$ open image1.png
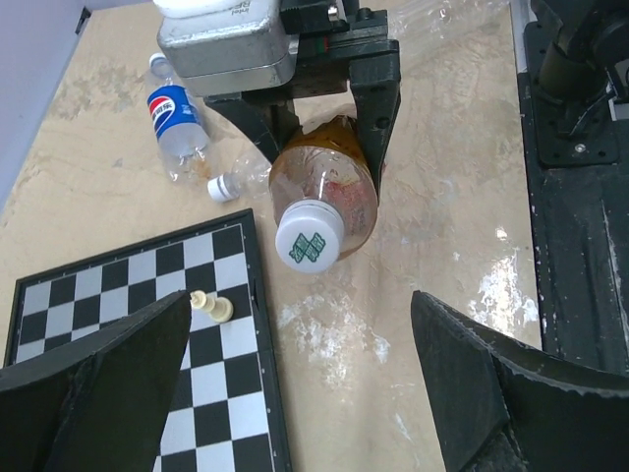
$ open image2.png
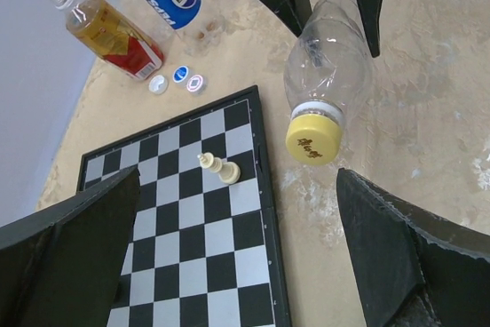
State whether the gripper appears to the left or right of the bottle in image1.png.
right

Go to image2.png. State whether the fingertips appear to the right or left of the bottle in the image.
right

